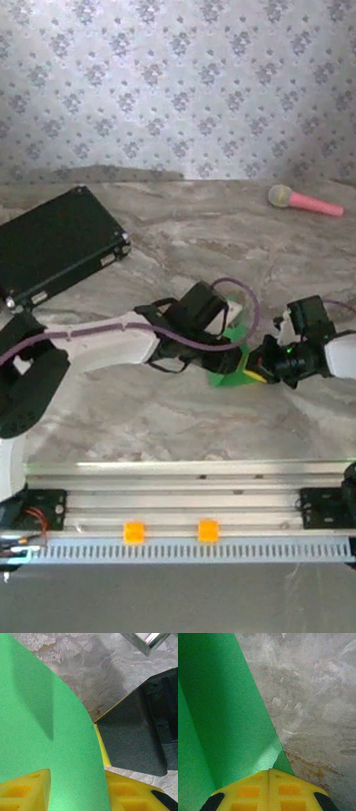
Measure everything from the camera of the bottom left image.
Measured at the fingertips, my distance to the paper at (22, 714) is 57 millimeters.
